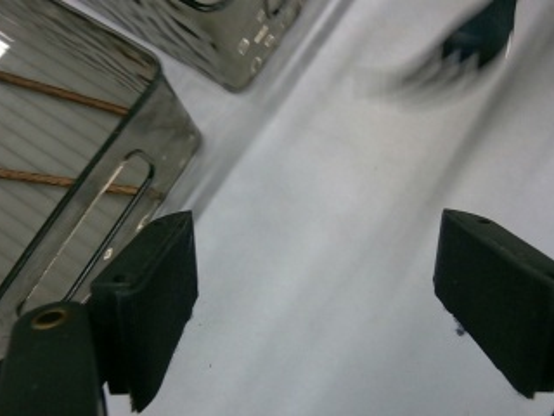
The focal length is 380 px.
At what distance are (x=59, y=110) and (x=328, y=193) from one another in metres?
0.171

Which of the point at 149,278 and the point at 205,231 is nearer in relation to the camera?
the point at 149,278

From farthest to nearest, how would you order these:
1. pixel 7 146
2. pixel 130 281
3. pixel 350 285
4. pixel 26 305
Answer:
pixel 7 146
pixel 350 285
pixel 26 305
pixel 130 281

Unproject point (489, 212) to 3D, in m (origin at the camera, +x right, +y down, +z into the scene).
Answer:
(0.118, 0.002, 0.206)

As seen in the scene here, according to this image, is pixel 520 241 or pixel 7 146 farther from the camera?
pixel 7 146

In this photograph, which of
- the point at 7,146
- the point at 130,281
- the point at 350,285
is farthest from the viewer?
the point at 7,146

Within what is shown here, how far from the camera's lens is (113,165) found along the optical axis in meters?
0.154

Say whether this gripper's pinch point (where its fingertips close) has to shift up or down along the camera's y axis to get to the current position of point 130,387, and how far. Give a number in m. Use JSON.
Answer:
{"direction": "down", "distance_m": 0.027}

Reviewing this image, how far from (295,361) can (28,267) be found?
13.1cm

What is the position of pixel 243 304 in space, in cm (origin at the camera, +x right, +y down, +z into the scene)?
(-1.8, 5.2, 20.5)

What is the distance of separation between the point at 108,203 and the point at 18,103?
90 millimetres

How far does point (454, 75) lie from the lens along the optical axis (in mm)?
222

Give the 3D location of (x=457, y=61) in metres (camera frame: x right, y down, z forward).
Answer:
(0.110, -0.089, 0.224)

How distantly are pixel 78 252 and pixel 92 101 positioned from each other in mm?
90

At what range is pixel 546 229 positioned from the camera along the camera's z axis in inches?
7.95

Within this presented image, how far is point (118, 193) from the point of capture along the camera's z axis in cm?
21.8

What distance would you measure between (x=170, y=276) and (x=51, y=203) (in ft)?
0.579

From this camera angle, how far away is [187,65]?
0.761 ft

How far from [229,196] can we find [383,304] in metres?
0.104

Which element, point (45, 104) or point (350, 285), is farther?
point (45, 104)

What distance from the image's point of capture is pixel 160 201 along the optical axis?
21.4 centimetres

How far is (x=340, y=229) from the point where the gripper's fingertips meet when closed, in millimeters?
100

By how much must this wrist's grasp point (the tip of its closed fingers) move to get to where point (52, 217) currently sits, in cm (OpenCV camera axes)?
(-9.7, -0.3, 2.9)

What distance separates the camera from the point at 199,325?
0.205 metres

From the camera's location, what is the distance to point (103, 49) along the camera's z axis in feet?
0.587

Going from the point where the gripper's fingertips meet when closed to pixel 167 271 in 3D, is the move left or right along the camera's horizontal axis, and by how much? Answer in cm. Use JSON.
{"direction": "left", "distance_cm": 3.6}

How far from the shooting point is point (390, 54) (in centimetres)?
22.8
